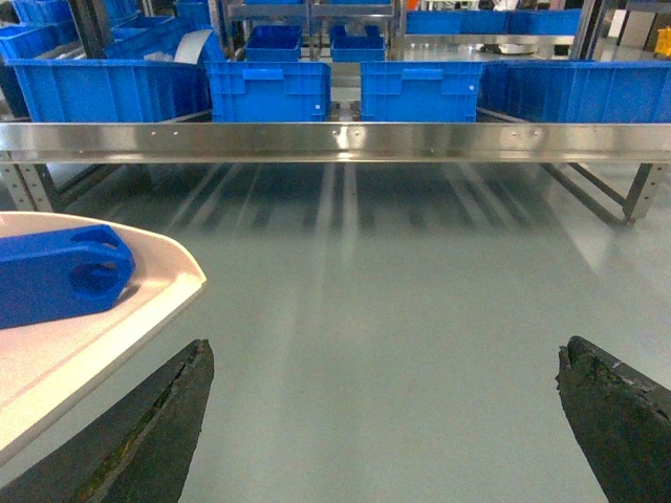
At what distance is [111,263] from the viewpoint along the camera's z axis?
0.258 meters

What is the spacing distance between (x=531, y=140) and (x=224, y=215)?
1.012 m

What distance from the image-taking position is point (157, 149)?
1.100 metres

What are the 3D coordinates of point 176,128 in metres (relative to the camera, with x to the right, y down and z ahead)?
(-0.429, -0.340, 1.074)

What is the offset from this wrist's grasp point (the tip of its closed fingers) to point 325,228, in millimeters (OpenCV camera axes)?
(-69, -127, 1299)

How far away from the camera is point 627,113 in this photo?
1.115m

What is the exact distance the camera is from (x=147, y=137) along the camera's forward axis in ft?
3.559

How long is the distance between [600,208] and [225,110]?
4.287ft

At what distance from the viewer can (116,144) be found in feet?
3.612

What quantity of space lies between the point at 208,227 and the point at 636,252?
52.91 inches

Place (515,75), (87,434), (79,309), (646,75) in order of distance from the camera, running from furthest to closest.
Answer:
1. (515,75)
2. (646,75)
3. (79,309)
4. (87,434)

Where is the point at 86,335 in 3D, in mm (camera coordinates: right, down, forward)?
(-146, 43, 237)

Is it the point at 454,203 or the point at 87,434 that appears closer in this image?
the point at 87,434

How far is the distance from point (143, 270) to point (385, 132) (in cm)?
90.5

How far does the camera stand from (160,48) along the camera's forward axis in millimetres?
1479

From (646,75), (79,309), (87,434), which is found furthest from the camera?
(646,75)

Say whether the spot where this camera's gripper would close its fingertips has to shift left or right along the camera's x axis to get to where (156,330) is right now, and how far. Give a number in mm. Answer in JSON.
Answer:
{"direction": "left", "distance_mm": 120}

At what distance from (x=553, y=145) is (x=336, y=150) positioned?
573 mm

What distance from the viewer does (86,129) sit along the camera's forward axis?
1087 mm

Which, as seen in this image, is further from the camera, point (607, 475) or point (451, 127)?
point (451, 127)

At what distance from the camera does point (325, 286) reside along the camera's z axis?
111.9 centimetres

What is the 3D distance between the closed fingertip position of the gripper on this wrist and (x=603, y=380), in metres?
0.047

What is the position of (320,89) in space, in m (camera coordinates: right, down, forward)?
(-0.063, -0.458, 1.121)

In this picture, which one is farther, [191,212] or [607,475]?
[191,212]

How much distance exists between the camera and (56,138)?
110.6 cm

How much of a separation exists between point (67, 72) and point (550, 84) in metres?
1.283

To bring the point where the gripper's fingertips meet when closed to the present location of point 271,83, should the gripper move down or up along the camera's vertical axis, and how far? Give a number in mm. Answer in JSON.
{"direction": "up", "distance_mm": 495}
